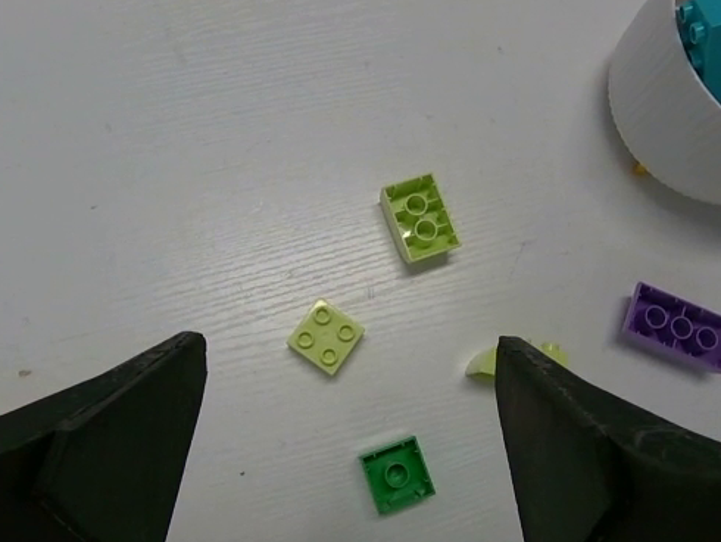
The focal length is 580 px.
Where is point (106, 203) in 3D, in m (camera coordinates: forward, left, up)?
(0.347, 0.152, 0.040)

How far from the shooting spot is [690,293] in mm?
354

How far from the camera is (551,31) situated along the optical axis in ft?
1.285

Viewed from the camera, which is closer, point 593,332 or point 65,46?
point 593,332

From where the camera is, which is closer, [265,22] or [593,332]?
[593,332]

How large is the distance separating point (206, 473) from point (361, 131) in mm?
222

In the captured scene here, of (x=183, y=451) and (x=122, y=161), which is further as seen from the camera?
(x=122, y=161)

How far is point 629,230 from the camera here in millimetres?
362

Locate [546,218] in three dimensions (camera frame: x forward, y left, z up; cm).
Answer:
(36.0, -11.7, 3.3)

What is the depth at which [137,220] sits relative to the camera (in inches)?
13.60

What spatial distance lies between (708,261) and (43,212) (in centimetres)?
41.0

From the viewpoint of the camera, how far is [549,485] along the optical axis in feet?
0.336

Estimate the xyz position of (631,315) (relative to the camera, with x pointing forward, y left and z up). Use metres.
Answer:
(0.327, -0.156, -0.026)

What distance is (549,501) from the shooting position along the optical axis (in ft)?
0.337

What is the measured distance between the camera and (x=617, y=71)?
344mm

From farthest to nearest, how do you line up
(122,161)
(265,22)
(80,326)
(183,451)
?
(265,22), (122,161), (80,326), (183,451)

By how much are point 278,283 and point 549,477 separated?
0.835 ft

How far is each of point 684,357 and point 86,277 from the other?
0.347m

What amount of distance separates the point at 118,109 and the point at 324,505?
0.268 m

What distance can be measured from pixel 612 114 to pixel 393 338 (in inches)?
7.65

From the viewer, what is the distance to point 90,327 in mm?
329

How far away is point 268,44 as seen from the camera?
0.377m

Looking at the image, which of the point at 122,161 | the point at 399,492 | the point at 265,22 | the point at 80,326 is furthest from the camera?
the point at 265,22
